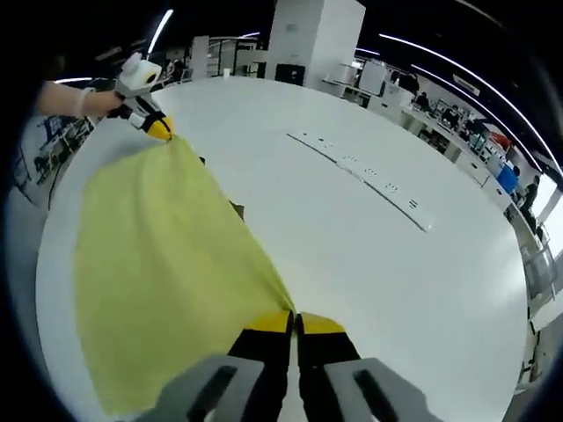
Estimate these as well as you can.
Query: Depth to the point at column 332, row 158, please. Round it.
Result: Around 28 cm
Query: The point at column 202, row 156: how much farther than the point at column 316, row 247? Round it.
Result: Around 7 cm
Query: More than 50 cm between the camera and the point at column 335, row 162? Yes or no?
Result: No
Query: does the camera sit more than 20 cm from the point at column 171, row 251
Yes or no?
Result: No
Query: Judging from the image, how far is the point at column 354, row 228 from the point at column 202, row 156? Round it.
Result: Around 23 cm
